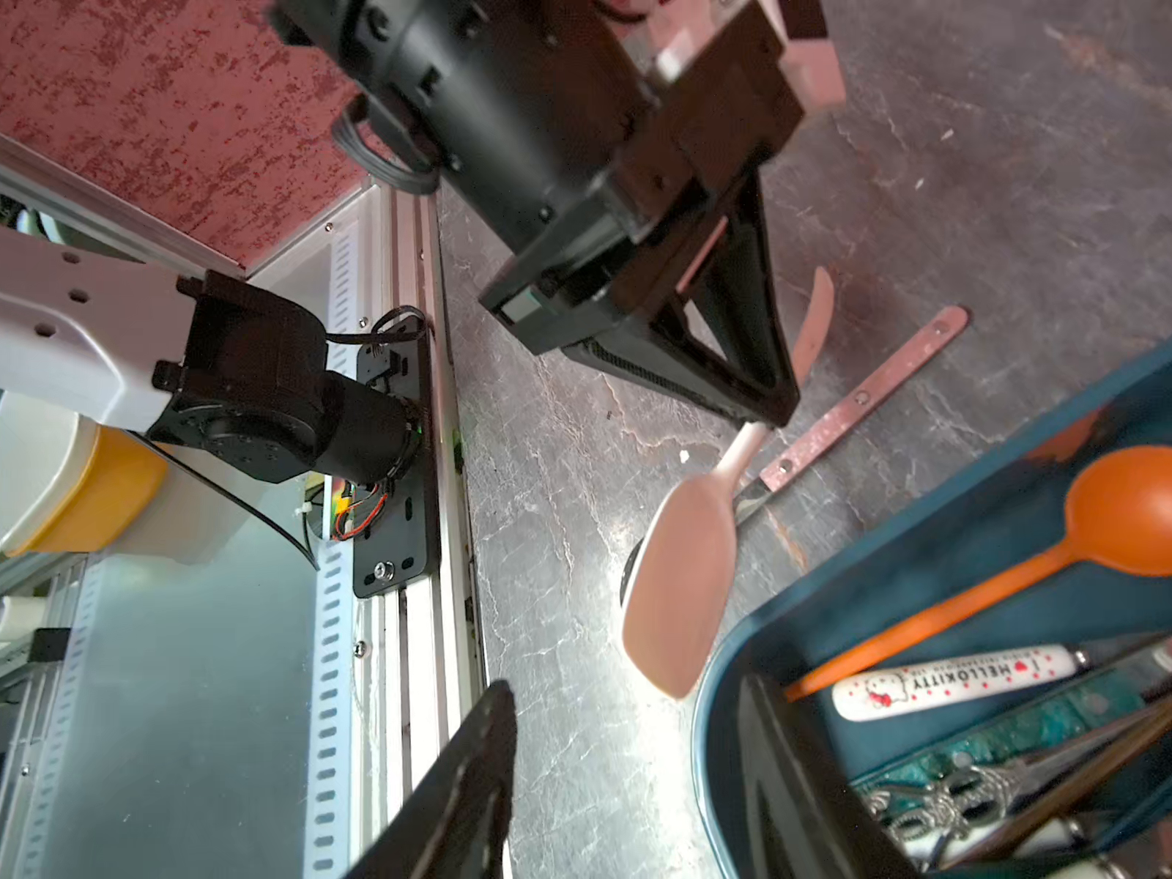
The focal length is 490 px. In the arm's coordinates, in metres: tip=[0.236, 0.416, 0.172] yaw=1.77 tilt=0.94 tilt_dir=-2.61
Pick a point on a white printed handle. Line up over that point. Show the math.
White printed handle: pixel (951, 683)
Spot straight below the gripper: (767, 681)
Offset right in the image ≈ 0.071 m
Offset up in the image ≈ 0.001 m
Image right, in the arm's axes = (cos(yaw), sin(yaw)) = (cos(1.77), sin(1.77)) = (-0.198, 0.980)
Image up, in the arm's axes = (-sin(yaw), cos(yaw)) = (-0.980, -0.198)
Move = offset right × image right + offset up × image up = 0.071 × (-0.198, 0.980) + 0.001 × (-0.980, -0.198) = (-0.015, 0.069) m
Target = tip + move = (0.236, 0.416) + (-0.015, 0.069) = (0.221, 0.485) m
Length of the move = √((-0.015)² + 0.069²) = 0.071 m
Lined up to begin with (within 0.02 m)? 0.071 ≥ 0.02, so no
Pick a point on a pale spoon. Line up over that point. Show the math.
Pale spoon: pixel (680, 580)
Spot straight below the gripper: (767, 681)
Offset right in the image ≈ -0.004 m
Offset up in the image ≈ 0.029 m
Image right, in the arm's axes = (cos(yaw), sin(yaw)) = (cos(1.77), sin(1.77)) = (-0.198, 0.980)
Image up, in the arm's axes = (-sin(yaw), cos(yaw)) = (-0.980, -0.198)
Move = offset right × image right + offset up × image up = -0.004 × (-0.198, 0.980) + 0.029 × (-0.980, -0.198) = (-0.028, -0.010) m
Target = tip + move = (0.236, 0.416) + (-0.028, -0.010) = (0.208, 0.406) m
Length of the move = √((-0.028)² + (-0.010)²) = 0.030 m
Lined up to begin with (within 0.02 m)? 0.030 ≥ 0.02, so no
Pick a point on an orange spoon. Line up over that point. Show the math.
Orange spoon: pixel (1149, 518)
Spot straight below the gripper: (767, 681)
Offset right in the image ≈ 0.139 m
Offset up in the image ≈ 0.052 m
Image right, in the arm's axes = (cos(yaw), sin(yaw)) = (cos(1.77), sin(1.77)) = (-0.198, 0.980)
Image up, in the arm's axes = (-sin(yaw), cos(yaw)) = (-0.980, -0.198)
Move = offset right × image right + offset up × image up = 0.139 × (-0.198, 0.980) + 0.052 × (-0.980, -0.198) = (-0.078, 0.126) m
Target = tip + move = (0.236, 0.416) + (-0.078, 0.126) = (0.158, 0.542) m
Length of the move = √((-0.078)² + 0.126²) = 0.148 m
Lined up to begin with (within 0.02 m)? 0.148 ≥ 0.02, so no
